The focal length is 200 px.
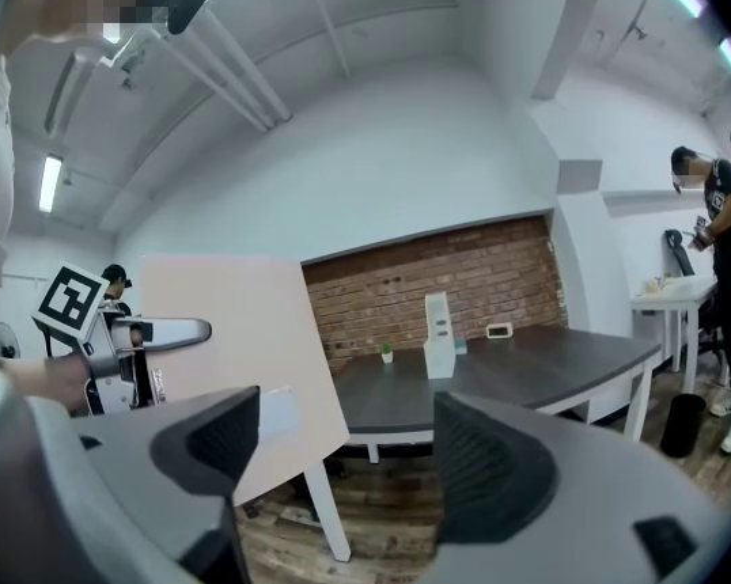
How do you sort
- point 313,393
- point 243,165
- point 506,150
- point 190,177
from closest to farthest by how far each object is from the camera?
point 313,393 < point 506,150 < point 243,165 < point 190,177

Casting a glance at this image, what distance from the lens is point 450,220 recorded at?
1.104 metres

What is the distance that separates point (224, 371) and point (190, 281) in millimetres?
123

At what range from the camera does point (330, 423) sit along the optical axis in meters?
0.288

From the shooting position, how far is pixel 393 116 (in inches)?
47.79

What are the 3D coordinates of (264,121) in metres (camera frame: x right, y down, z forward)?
(-0.859, -1.524, 1.355)

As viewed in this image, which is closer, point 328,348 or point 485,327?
point 485,327

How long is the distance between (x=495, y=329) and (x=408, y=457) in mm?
1000

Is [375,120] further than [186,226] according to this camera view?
No

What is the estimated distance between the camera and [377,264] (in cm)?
130.7

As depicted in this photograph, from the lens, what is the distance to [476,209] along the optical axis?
1.078m

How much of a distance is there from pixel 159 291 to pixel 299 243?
116.6 cm

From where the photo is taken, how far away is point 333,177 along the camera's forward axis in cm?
126.4

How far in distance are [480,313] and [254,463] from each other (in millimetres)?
1285

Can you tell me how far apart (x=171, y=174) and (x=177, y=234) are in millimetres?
1074

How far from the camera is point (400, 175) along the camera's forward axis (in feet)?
3.865

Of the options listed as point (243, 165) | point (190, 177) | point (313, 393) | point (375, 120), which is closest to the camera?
point (313, 393)

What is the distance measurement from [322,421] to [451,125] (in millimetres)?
1718

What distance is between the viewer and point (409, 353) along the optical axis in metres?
1.126

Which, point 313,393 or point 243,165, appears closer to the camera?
point 313,393

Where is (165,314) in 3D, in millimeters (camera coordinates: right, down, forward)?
(-228, 27, 170)

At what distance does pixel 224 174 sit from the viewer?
1493 mm

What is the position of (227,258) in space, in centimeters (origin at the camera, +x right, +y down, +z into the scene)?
(-19.9, -4.9, 25.5)
